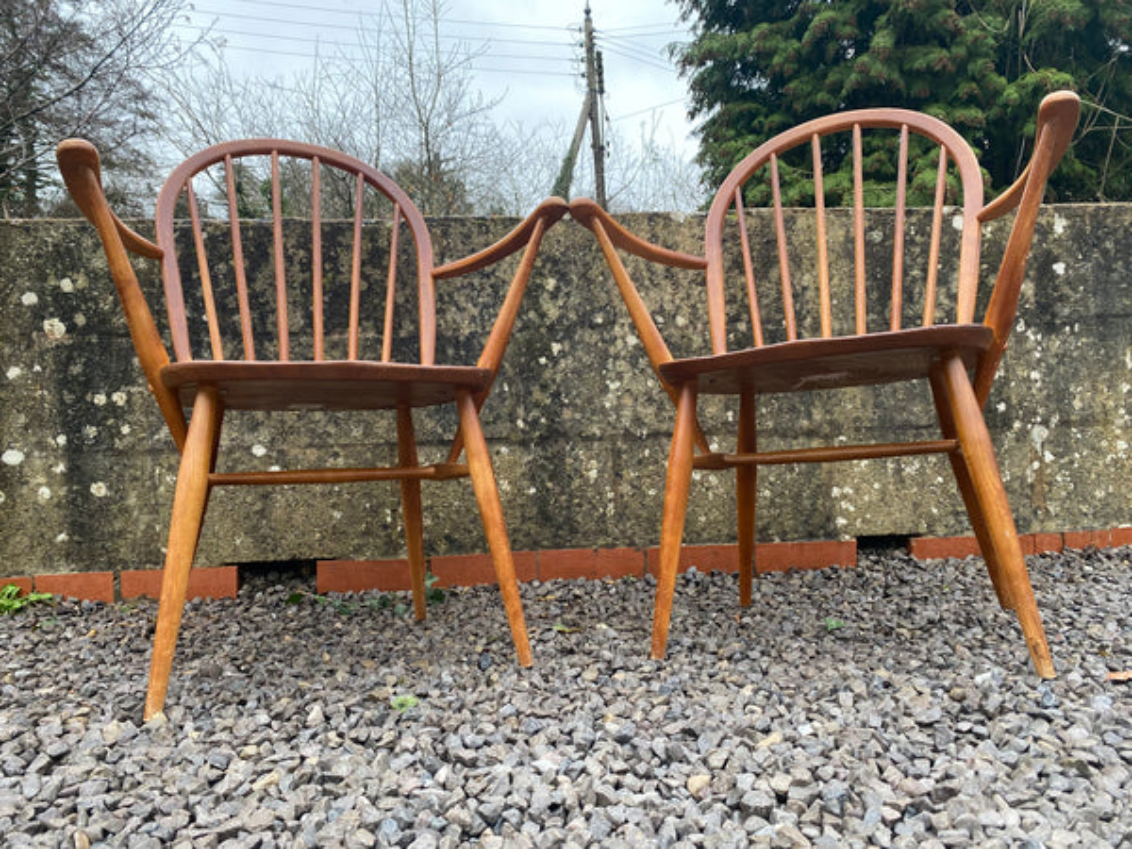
Verify: width of the windsor carver chair @ (x=859, y=325) > 400 mm?
Answer: Yep
Which one is more distant from the lens: the curved chair arm @ (x=123, y=270) or the red brick @ (x=197, y=583)?
Answer: red brick
How long is the chair seat @ (x=831, y=359), as best you can tell? Report lengths in millimetres. Just the number.
Answer: 405
how long is the red brick @ (x=197, y=583) actually, not in the image
Report lengths in millimetres. Just the number.
Answer: 209
